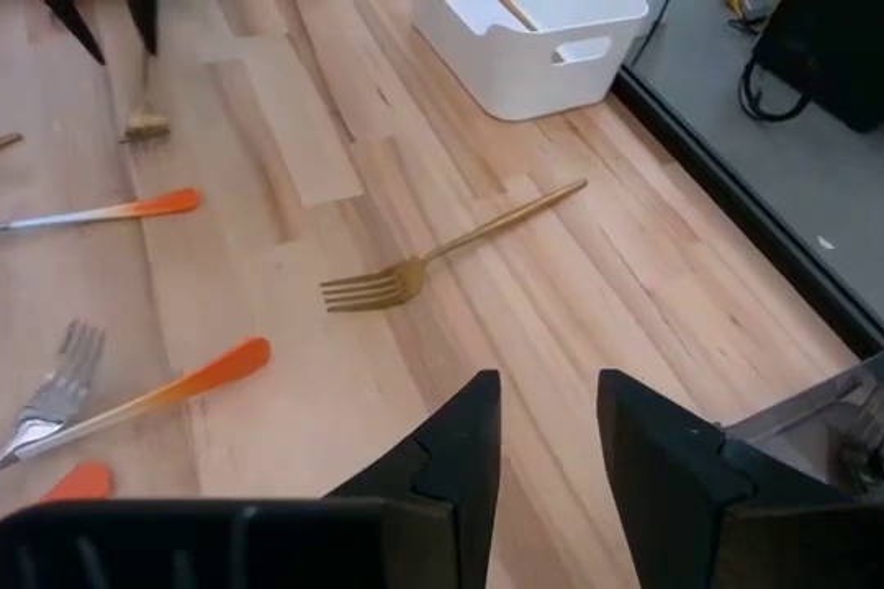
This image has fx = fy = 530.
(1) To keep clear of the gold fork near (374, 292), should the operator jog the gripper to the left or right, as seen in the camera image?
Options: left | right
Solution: right
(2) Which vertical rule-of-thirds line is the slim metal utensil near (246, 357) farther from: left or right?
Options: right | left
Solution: right
